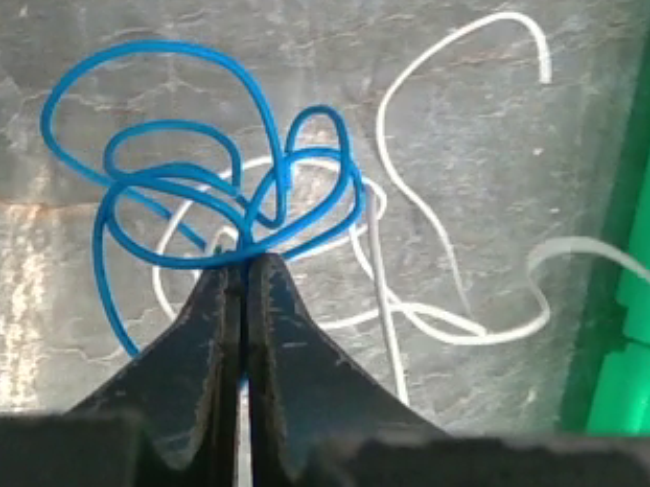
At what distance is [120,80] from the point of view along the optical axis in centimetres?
20.6

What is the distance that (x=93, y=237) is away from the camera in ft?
0.682

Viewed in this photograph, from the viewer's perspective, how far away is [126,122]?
20.9 cm

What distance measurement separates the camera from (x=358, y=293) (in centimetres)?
26.8

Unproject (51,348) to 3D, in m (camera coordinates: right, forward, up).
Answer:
(-0.071, 0.209, -0.027)

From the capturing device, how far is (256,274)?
0.442 feet

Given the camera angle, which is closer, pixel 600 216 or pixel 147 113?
pixel 147 113

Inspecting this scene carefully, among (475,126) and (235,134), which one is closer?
(235,134)

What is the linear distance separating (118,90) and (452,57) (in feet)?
0.390

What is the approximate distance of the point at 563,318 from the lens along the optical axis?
0.335 metres

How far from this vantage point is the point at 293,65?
23.6 centimetres

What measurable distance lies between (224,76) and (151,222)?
45 mm

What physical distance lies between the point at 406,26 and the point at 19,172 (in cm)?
13.0

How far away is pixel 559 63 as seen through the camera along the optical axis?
1.000 feet

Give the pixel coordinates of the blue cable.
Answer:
[161,118]

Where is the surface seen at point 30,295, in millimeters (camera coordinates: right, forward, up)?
(-75, 203, -13)

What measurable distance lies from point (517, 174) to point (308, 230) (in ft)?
0.309
